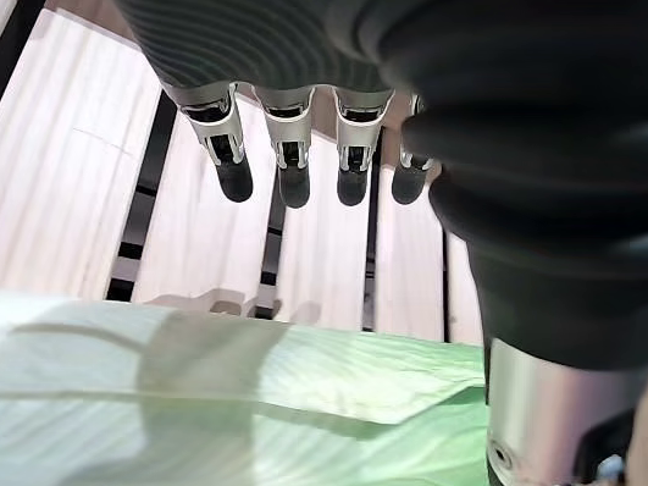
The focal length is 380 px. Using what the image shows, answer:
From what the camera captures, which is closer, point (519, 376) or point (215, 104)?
point (519, 376)

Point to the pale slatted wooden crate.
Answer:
[62,152]

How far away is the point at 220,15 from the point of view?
0.233 feet

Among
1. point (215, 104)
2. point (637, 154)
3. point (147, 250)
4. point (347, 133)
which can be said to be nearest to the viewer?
point (637, 154)

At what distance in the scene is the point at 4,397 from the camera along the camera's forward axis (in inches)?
4.54

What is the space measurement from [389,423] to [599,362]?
11.3 centimetres

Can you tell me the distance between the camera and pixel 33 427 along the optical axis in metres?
0.115

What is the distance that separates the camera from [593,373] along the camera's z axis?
2.29 inches

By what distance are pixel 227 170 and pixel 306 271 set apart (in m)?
0.114

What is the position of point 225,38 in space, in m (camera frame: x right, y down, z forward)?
(-0.019, -0.038, 0.077)

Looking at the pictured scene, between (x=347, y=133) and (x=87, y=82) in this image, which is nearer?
(x=347, y=133)

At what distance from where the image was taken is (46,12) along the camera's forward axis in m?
0.226

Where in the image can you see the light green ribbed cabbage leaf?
(172, 384)

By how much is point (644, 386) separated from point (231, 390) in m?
0.123

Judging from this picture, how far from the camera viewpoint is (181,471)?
4.89 inches

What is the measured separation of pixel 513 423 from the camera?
72mm

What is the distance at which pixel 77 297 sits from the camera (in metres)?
0.189

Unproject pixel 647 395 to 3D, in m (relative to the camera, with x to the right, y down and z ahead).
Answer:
(0.198, 0.093, 0.225)

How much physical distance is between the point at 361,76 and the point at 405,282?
0.215 m
